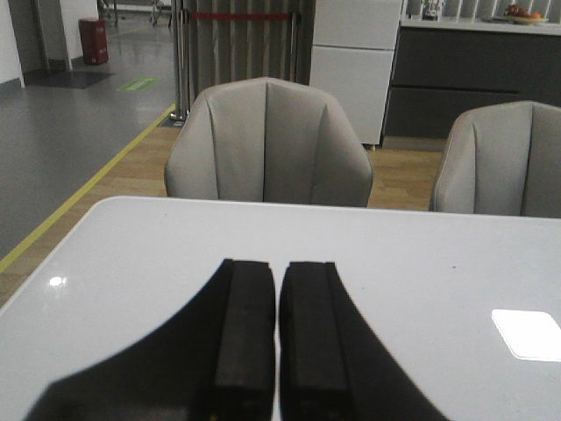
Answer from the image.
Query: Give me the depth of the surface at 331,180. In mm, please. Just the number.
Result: 1057
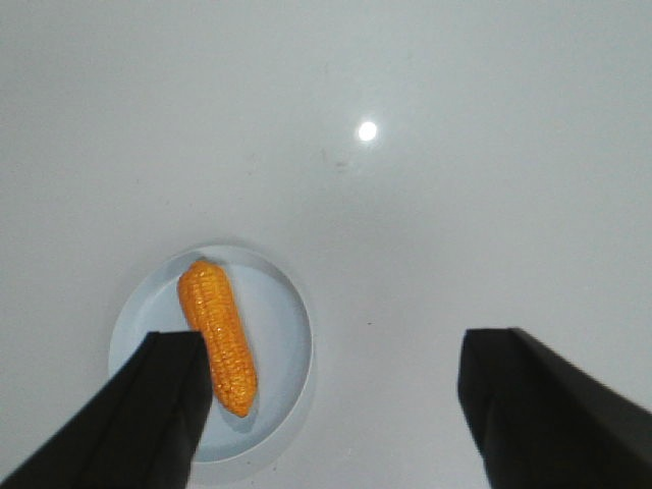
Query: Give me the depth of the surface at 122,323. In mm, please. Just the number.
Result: 458
